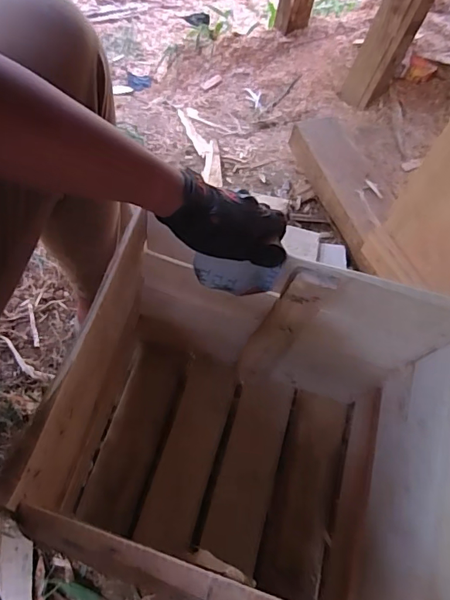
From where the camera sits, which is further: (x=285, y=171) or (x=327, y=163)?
(x=285, y=171)

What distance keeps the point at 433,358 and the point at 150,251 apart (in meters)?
0.396

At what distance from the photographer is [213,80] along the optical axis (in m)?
1.581

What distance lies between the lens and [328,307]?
615mm

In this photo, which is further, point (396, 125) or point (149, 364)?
point (396, 125)

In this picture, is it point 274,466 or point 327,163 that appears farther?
point 327,163

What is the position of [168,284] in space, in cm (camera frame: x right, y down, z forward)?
(-9.1, -1.8, 66.3)

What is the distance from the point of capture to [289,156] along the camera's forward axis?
4.028 ft

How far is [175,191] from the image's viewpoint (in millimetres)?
455

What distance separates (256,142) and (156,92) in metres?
0.571

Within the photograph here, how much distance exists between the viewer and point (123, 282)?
52.4cm

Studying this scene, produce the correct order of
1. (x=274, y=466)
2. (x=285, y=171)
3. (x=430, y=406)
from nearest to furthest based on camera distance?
1. (x=430, y=406)
2. (x=274, y=466)
3. (x=285, y=171)

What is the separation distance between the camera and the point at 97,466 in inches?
28.21

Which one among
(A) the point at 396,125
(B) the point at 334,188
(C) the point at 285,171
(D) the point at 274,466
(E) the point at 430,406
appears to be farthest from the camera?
(A) the point at 396,125

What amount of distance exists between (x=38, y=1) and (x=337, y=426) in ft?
2.497

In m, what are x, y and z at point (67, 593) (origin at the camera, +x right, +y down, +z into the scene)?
(-0.244, 0.447, 0.622)

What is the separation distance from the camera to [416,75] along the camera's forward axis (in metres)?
1.336

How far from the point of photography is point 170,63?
166.7 cm

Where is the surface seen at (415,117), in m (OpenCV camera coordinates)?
(0.475, -0.463, 1.322)

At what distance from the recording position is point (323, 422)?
33.17 inches

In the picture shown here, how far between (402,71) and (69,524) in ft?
4.540

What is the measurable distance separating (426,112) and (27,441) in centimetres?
133.6

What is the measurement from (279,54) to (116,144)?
1.336 m
